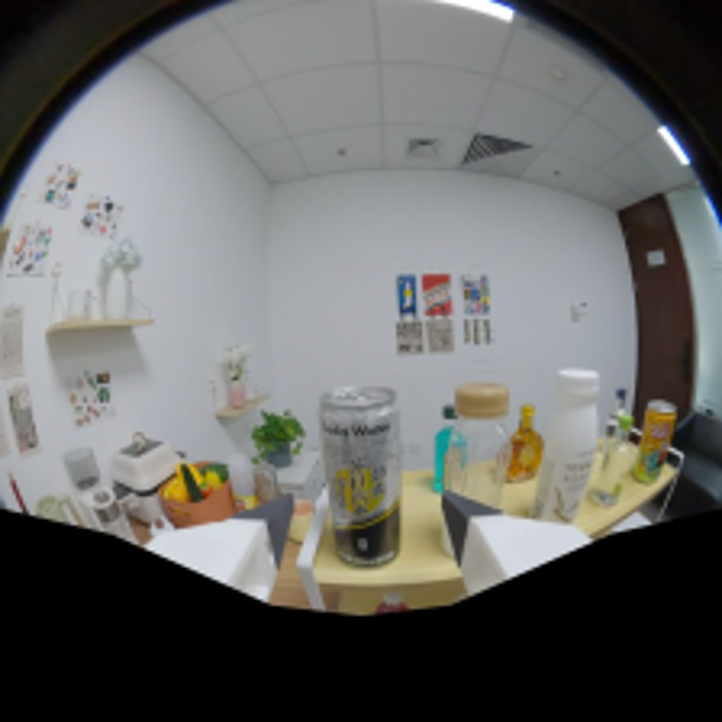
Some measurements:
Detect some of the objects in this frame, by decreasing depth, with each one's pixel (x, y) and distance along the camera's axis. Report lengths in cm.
- green potted plant: [278, 439]; 134.1 cm
- white flower vase: [236, 391]; 132.7 cm
- white bottle: [240, 468]; 63.1 cm
- fruit basket: [217, 504]; 57.6 cm
- teal bottle: [443, 436]; 29.2 cm
- amber glass bottle: [526, 446]; 27.7 cm
- clear glass bottle: [478, 446]; 17.1 cm
- clear bottle wooden cap: [475, 401]; 16.9 cm
- white bottle: [568, 456]; 16.6 cm
- silver black beverage can: [359, 427]; 16.5 cm

